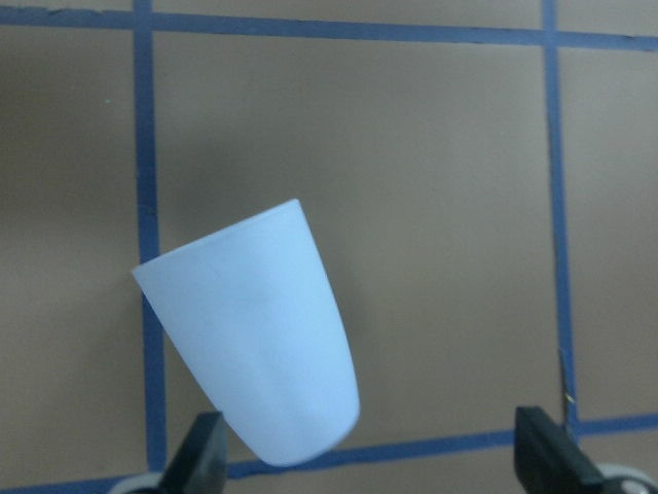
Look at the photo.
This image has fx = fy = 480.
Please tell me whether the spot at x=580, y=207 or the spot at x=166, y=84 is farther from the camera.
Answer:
The spot at x=580, y=207 is further.
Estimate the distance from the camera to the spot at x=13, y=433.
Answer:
I'd estimate 23.4 cm.
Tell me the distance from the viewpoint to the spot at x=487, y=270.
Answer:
28.4 cm or so.
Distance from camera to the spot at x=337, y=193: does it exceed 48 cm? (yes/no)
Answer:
No.
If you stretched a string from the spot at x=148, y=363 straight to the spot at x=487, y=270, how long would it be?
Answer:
Best guess: 19.7 cm.
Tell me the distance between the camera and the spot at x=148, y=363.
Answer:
That's 24.7 cm.
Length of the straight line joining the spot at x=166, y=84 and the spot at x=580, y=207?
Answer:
Just about 25.4 cm.
